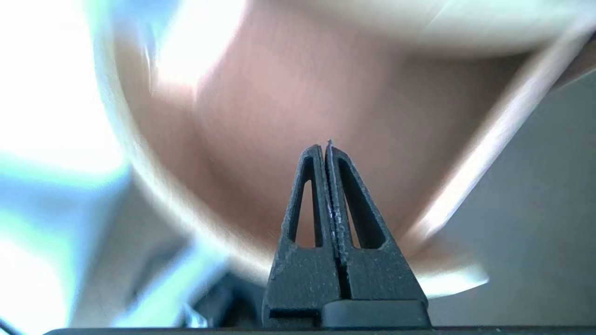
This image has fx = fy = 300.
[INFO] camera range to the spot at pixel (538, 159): 62.2 cm
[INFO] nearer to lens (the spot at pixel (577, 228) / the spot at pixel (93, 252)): the spot at pixel (577, 228)
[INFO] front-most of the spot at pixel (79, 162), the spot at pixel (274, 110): the spot at pixel (274, 110)
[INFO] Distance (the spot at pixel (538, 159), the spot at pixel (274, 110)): 61.6 cm
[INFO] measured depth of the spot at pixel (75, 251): 81.5 cm
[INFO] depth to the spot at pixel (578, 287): 58.6 cm
